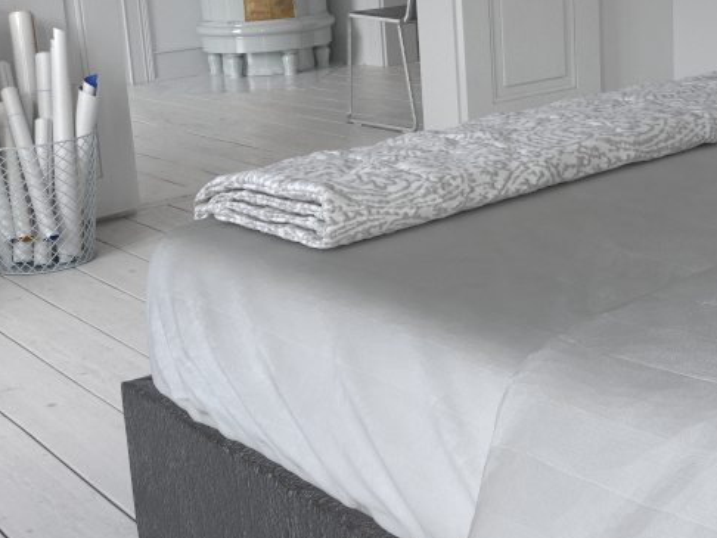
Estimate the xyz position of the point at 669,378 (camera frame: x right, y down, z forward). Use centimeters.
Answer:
(23, 8, 98)

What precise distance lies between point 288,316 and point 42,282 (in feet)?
7.19

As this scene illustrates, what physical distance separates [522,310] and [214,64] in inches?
254

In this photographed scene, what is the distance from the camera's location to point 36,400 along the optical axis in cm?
257

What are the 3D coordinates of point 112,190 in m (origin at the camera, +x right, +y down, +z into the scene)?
(-0.75, -0.24, 3.99)

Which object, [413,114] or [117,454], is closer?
[117,454]

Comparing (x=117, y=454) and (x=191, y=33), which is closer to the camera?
(x=117, y=454)

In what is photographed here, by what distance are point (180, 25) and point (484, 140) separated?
6.03 metres

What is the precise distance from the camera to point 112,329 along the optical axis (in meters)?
2.97

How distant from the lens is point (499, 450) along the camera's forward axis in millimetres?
1038

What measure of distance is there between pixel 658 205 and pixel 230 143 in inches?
154

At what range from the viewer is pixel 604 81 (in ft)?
16.9

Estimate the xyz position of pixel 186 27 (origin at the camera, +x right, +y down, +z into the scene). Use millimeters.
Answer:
(-979, -1379, 7415)

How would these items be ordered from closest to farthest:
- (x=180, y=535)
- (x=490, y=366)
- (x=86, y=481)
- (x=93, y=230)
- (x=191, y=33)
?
(x=490, y=366)
(x=180, y=535)
(x=86, y=481)
(x=93, y=230)
(x=191, y=33)

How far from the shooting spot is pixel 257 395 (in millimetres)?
1374

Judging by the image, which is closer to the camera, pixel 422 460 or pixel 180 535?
pixel 422 460

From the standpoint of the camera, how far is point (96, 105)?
3548 millimetres

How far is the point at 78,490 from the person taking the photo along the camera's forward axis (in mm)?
2150

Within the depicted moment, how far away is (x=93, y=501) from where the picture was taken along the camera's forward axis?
210 cm

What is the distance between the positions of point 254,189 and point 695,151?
57 cm

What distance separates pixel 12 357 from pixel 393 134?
2.58 meters

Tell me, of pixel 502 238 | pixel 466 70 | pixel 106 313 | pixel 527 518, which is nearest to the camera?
pixel 527 518

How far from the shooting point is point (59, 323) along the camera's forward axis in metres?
3.03
